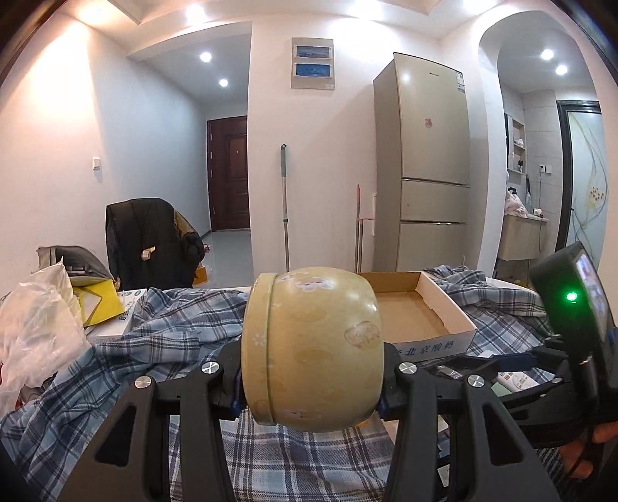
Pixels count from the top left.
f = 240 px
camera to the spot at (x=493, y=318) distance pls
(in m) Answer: 0.311 metres
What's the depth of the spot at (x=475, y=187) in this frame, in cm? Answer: 140.1 centimetres
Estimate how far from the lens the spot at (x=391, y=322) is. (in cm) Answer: 33.1 centimetres
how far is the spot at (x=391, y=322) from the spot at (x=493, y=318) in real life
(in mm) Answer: 198 millimetres
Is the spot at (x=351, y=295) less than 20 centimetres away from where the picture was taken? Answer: yep
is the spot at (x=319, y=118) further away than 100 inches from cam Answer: nope
